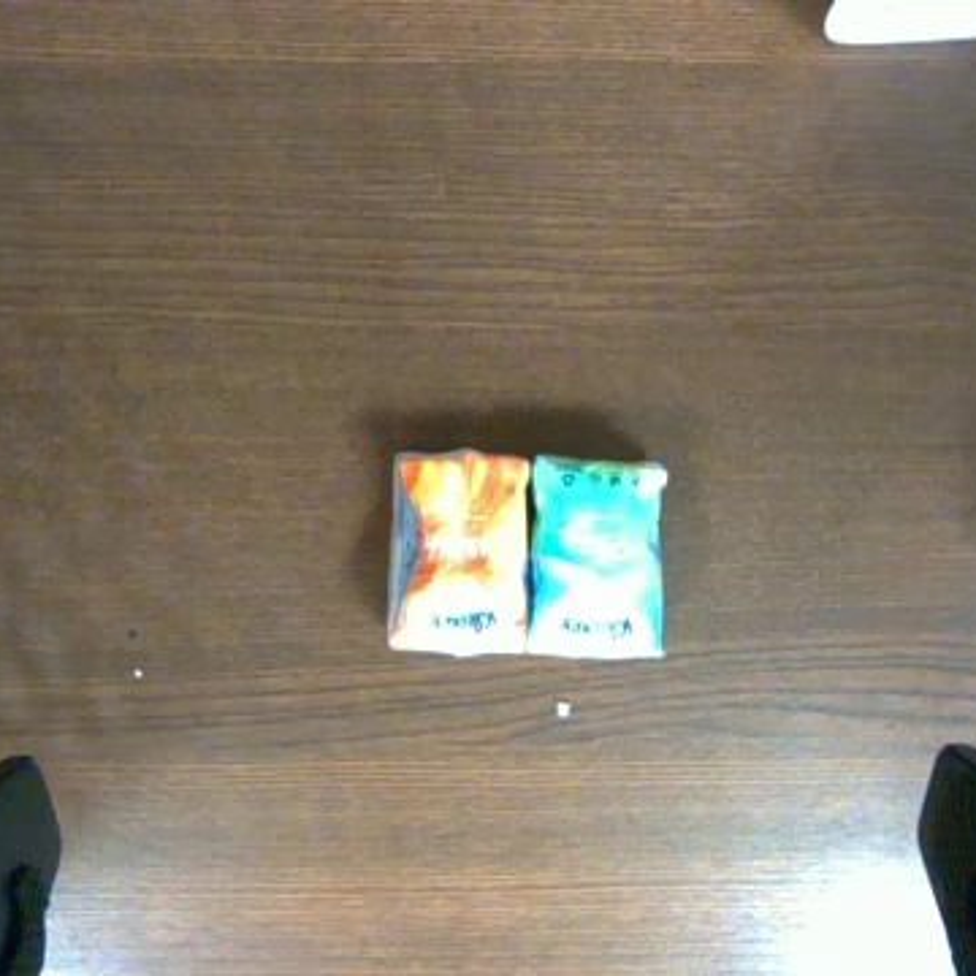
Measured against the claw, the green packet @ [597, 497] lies right.
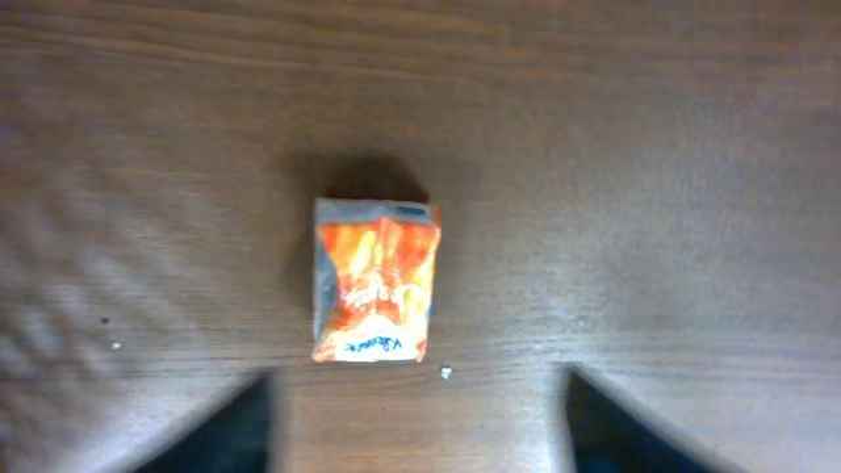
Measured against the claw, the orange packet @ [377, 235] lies left.
